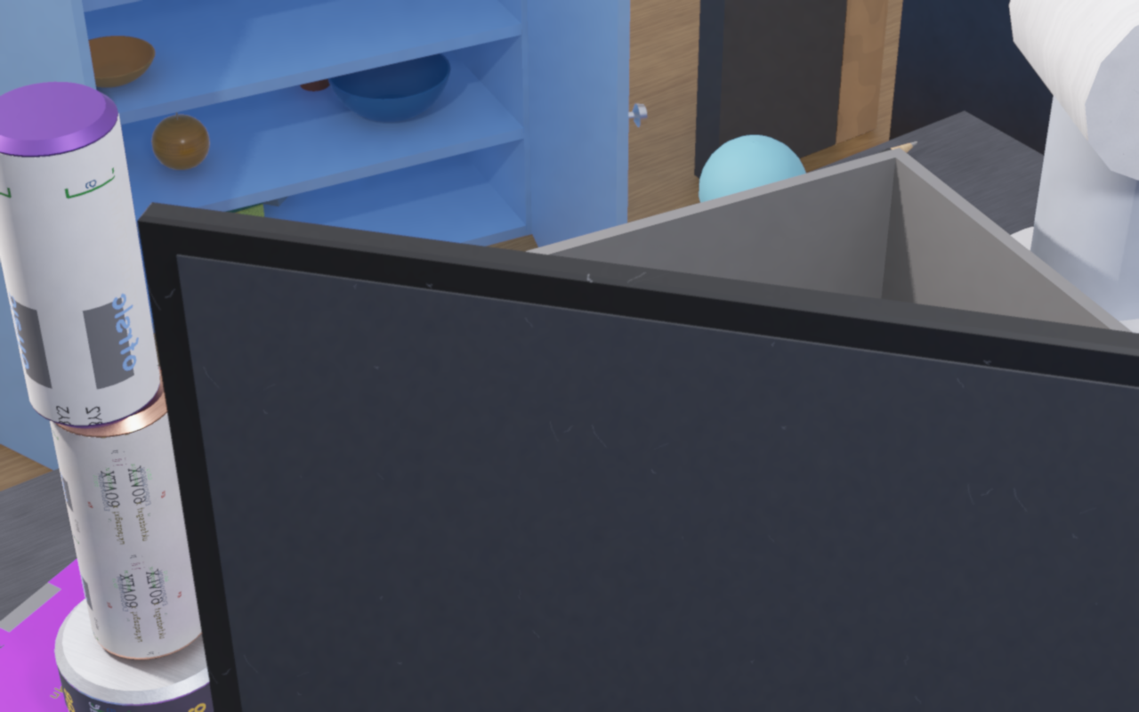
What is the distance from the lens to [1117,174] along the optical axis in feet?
3.610

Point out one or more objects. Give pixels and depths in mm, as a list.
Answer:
- can (74, 256): 767 mm

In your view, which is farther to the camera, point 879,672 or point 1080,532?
point 879,672

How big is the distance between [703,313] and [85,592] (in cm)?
52.0

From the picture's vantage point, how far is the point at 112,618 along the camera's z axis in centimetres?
88.3

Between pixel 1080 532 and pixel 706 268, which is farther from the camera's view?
pixel 706 268

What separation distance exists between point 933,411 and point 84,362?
1.458 ft

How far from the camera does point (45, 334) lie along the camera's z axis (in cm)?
78.7

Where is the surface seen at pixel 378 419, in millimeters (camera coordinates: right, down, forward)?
(-46, 15, 484)

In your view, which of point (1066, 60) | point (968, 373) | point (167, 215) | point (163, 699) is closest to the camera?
point (968, 373)

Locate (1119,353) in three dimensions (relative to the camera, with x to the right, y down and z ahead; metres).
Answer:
(0.115, 0.000, 0.423)

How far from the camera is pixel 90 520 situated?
0.851 metres

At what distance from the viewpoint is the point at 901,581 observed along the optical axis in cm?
47.2

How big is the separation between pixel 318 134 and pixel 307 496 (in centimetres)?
235.0

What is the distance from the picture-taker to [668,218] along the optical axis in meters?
1.088

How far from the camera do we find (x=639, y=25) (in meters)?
3.466

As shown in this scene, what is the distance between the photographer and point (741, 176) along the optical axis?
4.075 feet

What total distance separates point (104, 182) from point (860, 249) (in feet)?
1.745
